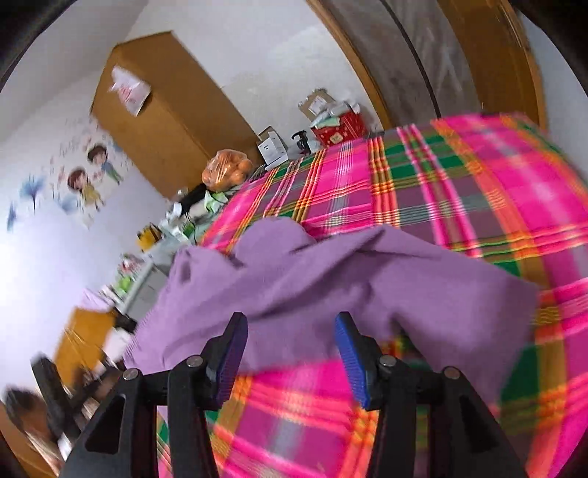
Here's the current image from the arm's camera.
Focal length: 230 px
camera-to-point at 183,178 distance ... 150 cm
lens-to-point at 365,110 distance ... 121 cm
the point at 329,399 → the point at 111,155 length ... 224 cm
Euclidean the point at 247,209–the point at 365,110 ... 127 cm
